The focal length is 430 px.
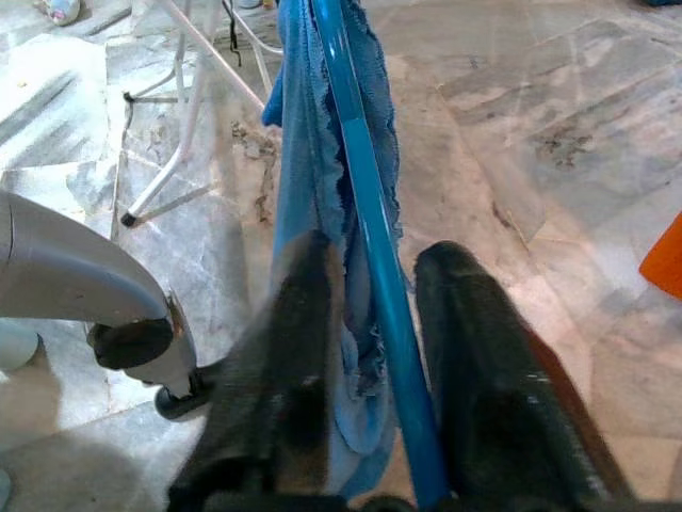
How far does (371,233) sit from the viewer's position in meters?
0.10

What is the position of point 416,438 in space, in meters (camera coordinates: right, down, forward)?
(0.013, 0.032, 0.074)

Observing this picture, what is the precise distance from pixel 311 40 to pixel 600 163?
1.15m

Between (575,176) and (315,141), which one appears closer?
(315,141)

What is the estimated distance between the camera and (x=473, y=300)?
7.2 centimetres

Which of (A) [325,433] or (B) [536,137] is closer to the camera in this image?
(A) [325,433]

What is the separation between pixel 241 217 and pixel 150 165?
318 millimetres

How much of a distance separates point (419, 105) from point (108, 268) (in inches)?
39.82

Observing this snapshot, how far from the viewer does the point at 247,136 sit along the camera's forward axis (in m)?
1.16

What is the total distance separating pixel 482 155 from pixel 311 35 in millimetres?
1042

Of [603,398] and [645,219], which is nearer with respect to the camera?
[603,398]

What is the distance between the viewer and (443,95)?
122.6 cm

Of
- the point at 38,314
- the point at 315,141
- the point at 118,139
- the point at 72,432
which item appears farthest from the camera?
the point at 118,139

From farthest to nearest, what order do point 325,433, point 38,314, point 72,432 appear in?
point 72,432
point 38,314
point 325,433

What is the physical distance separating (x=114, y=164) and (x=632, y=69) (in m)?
1.50

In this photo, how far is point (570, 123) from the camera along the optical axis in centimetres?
115.0

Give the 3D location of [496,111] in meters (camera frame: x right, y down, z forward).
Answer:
(0.427, -0.391, 1.183)

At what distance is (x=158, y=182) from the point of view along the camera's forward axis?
3.246 feet

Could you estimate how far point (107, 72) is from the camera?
1365 mm

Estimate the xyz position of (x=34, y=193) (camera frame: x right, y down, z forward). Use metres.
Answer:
(-0.780, -0.151, 1.084)

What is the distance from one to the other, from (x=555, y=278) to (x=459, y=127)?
1.591ft

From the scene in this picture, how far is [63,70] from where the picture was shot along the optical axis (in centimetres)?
137.4

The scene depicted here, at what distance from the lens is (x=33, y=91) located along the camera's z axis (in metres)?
1.32
